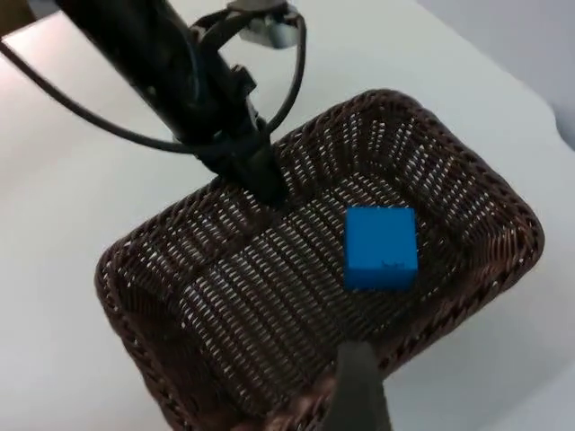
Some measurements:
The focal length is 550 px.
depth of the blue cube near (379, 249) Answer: 447 mm from the camera.
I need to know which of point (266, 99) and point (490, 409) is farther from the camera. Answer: Point (266, 99), it's more distant.
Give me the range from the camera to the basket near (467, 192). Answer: Looks like 463 mm.
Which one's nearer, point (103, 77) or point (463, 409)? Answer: I'd say point (463, 409).
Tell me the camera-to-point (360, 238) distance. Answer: Depth: 453 mm.
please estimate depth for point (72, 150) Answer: Somewhere near 590 mm.
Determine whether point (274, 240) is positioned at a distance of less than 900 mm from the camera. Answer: Yes.
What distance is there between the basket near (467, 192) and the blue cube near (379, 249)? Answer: My estimate is 91 mm.
